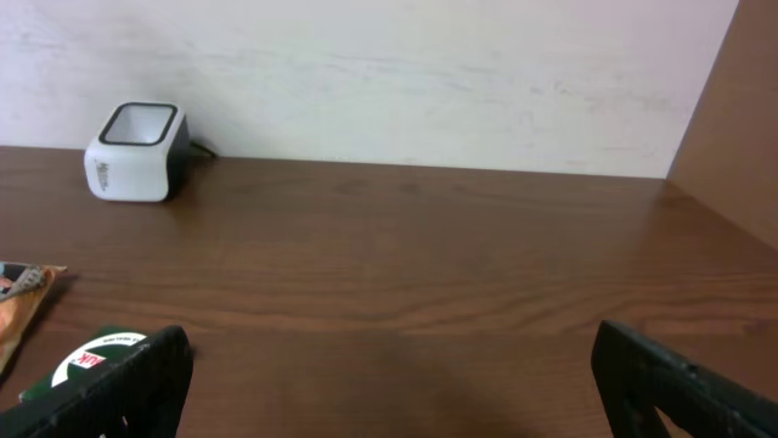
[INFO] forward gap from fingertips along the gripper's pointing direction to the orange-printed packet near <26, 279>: 6.8 in
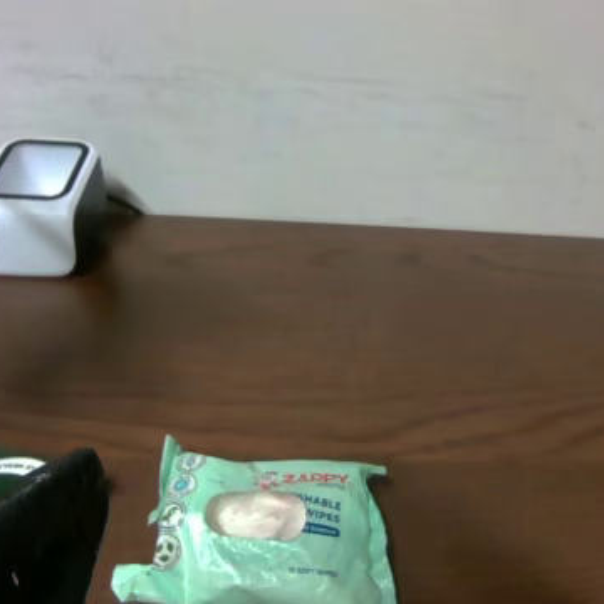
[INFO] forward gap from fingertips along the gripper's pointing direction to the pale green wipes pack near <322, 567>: 3.5 in
